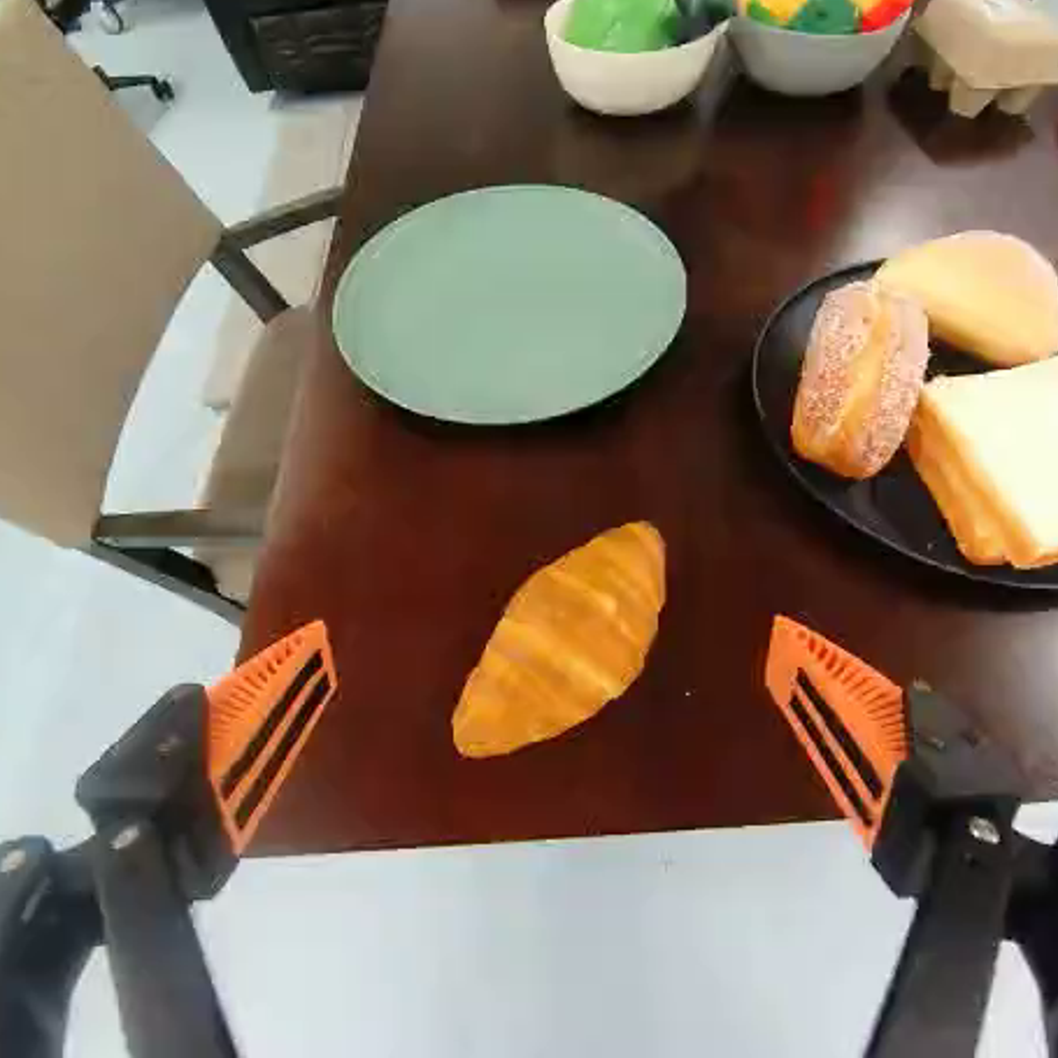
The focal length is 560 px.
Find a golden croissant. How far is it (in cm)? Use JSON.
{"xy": [568, 642], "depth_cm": 24.7}
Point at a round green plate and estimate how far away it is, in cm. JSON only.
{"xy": [510, 305], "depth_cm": 41.3}
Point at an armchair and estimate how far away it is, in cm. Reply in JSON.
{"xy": [17, 242], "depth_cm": 45.2}
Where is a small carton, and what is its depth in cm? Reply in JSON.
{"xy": [996, 38], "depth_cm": 47.2}
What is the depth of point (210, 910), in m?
0.852
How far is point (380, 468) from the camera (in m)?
0.353
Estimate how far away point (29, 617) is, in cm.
113.2
